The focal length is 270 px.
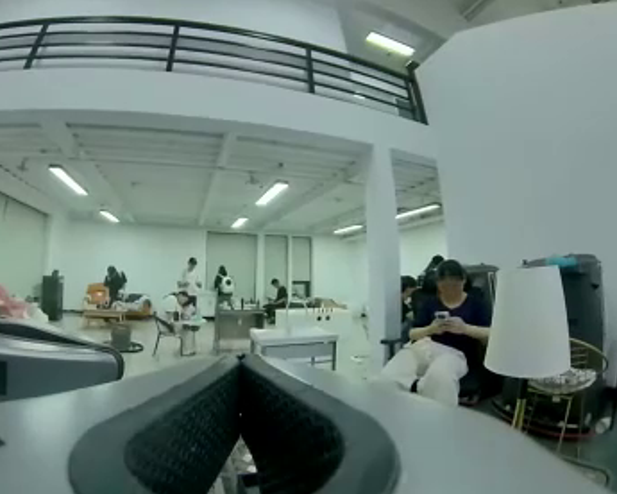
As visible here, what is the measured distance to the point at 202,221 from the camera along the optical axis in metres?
5.20

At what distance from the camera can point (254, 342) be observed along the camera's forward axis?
2.32 metres

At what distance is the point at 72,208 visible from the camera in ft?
14.26

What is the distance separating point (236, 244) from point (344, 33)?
484.1 centimetres

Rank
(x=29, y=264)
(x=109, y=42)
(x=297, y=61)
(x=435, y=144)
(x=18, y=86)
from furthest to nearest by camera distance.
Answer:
(x=29, y=264)
(x=435, y=144)
(x=297, y=61)
(x=109, y=42)
(x=18, y=86)

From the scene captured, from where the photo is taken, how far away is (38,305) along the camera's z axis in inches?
160.97

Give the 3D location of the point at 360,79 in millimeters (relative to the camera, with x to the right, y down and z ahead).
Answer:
(743, -2094, 3159)

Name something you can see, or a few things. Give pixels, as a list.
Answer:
- white lamp (528, 321)

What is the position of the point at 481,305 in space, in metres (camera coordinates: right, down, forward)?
(1.118, 0.375, 1.677)

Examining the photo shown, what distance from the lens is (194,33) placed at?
7.200ft

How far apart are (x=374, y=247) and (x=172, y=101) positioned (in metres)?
2.32

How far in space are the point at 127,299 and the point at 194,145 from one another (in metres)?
4.08

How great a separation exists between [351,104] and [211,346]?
4.06 meters

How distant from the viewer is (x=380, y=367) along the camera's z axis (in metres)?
2.56

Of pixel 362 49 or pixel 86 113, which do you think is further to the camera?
pixel 362 49

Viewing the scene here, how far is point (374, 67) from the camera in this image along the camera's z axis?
124.19 inches

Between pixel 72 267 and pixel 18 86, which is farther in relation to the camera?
pixel 72 267

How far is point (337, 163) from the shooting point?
3748mm
